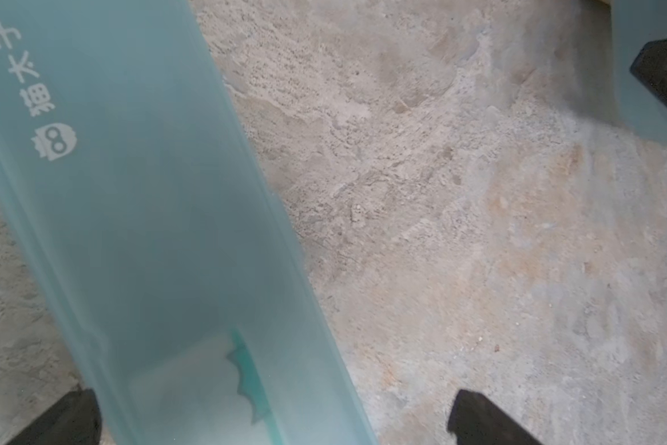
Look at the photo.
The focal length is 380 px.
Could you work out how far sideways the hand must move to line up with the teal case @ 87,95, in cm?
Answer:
To line the gripper up with the teal case @ 87,95, it needs to move 5.9cm to the left.
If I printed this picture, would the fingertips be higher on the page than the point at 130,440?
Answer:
Yes.
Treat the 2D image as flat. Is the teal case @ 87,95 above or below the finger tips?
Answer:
In the 2D image, the teal case @ 87,95 is above the finger tips.
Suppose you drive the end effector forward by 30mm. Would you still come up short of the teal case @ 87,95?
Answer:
yes
